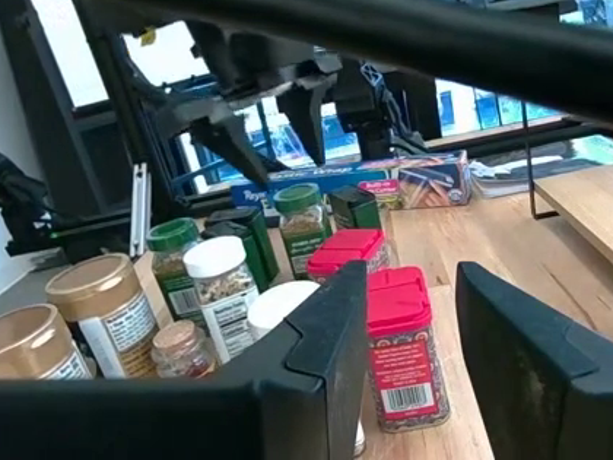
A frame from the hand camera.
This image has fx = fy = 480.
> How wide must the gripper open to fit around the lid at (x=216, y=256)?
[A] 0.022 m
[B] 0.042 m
B
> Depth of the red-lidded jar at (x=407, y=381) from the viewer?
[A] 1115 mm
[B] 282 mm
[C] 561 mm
B
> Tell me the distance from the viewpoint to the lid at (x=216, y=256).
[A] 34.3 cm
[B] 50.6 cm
A
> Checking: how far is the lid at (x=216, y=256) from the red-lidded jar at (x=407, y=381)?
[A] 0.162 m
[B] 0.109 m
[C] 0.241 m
A
